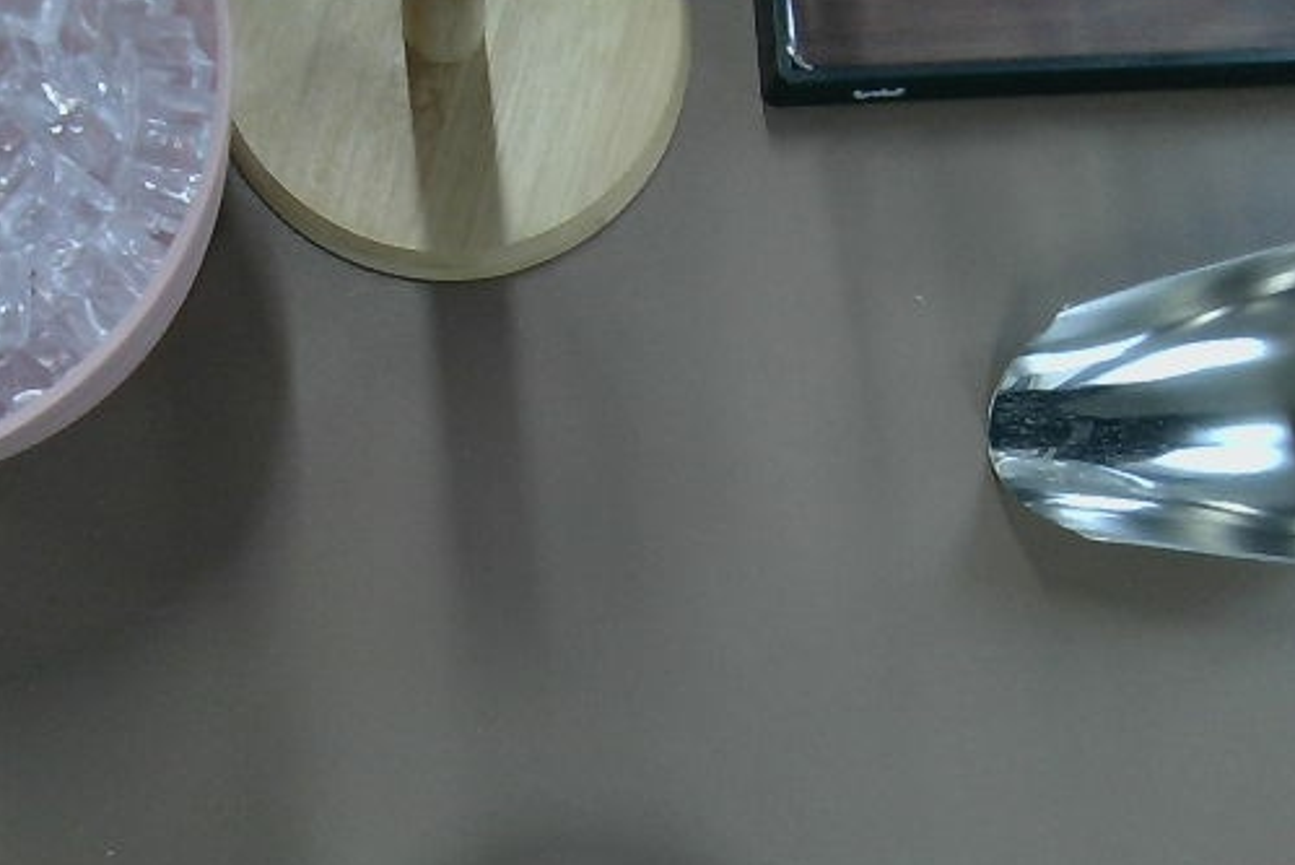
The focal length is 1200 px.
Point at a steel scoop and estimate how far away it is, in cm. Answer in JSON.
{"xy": [1166, 435], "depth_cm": 35.6}
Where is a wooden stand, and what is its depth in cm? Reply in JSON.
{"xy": [465, 123], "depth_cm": 36.3}
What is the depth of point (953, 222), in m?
0.38
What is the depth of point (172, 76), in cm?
29.9
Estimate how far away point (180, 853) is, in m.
0.36
